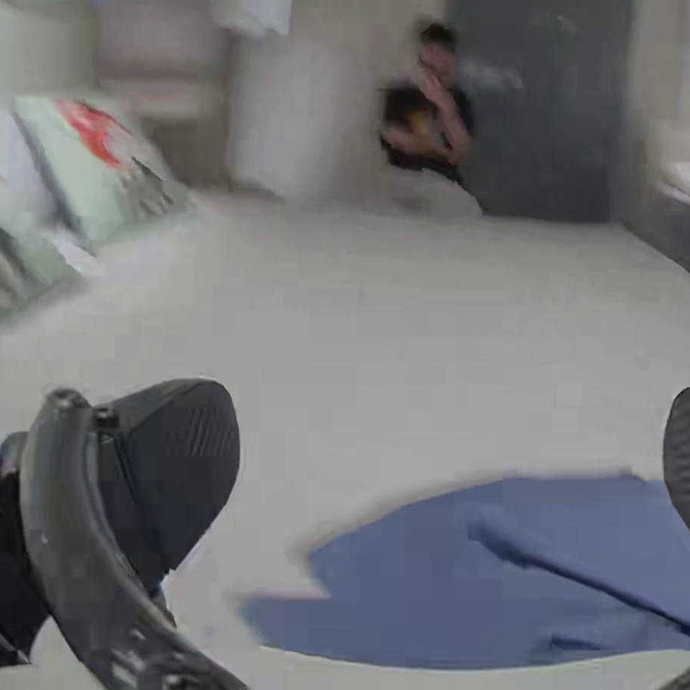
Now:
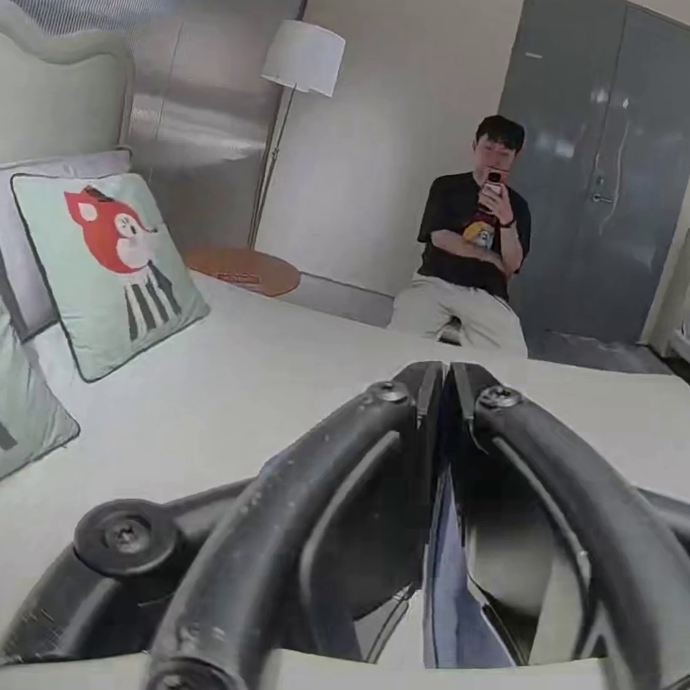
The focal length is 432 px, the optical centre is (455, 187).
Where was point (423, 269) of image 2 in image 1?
[381, 168]
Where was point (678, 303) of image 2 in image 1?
[636, 192]
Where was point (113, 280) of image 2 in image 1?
[107, 170]
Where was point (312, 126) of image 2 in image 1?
[267, 72]
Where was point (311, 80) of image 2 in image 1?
[263, 15]
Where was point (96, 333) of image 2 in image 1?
[96, 209]
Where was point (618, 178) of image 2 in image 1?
[561, 78]
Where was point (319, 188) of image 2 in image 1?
[281, 124]
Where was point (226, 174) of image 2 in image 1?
[192, 119]
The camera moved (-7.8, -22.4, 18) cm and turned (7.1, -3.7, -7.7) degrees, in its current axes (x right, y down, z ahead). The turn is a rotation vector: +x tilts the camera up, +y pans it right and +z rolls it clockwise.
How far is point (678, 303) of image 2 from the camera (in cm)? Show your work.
Match in image 1: (636, 192)
Lens distortion: too large to triangulate
Estimated depth ~ 269.0 cm
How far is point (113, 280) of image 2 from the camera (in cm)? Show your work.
Match in image 1: (107, 170)
Lens distortion: too large to triangulate
Estimated depth ~ 66.2 cm
